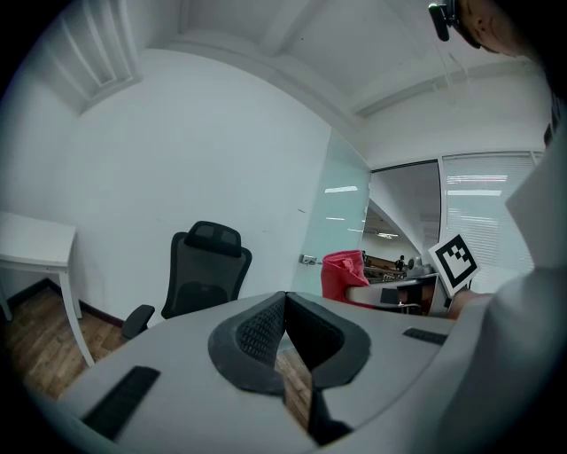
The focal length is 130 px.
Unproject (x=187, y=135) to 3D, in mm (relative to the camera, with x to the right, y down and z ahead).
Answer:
(-700, -661, 728)

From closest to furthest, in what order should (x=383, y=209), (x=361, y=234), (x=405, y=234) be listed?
(x=361, y=234)
(x=383, y=209)
(x=405, y=234)

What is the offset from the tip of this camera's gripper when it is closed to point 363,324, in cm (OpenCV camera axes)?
(3.5, 0.0, -5.4)

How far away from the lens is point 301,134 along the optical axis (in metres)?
1.164

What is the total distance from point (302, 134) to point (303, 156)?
24.7 cm

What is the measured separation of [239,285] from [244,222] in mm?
460

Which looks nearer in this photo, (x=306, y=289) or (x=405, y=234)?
(x=306, y=289)

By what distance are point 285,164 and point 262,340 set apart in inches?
47.53

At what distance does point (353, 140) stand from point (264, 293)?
2.306 m

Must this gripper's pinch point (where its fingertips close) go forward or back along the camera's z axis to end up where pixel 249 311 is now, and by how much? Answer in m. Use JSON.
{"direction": "back", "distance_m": 0.035}

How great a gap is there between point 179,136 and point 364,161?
2091 mm

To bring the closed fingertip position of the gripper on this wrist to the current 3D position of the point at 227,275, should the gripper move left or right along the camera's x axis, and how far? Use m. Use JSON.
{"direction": "left", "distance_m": 0.380}

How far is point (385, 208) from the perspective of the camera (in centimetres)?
240.0

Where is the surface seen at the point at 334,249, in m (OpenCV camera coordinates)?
(0.543, 0.252, 1.382)

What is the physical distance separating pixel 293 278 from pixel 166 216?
1.144 metres

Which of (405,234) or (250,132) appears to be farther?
(405,234)

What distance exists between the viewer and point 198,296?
2.251 ft

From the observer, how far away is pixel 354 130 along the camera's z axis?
1.705 meters

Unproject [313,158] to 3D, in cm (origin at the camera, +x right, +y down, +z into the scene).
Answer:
(29.1, -68.7, 124.3)

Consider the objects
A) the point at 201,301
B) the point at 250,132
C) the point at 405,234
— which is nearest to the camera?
the point at 201,301

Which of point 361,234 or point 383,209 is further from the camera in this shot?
point 383,209

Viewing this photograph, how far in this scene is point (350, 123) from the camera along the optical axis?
5.569 feet

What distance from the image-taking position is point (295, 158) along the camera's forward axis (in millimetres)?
1151

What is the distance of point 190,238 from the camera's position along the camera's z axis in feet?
2.245

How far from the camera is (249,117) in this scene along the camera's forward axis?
92.4 cm

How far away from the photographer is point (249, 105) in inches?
35.82

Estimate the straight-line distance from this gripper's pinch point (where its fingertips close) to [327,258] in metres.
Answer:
0.104
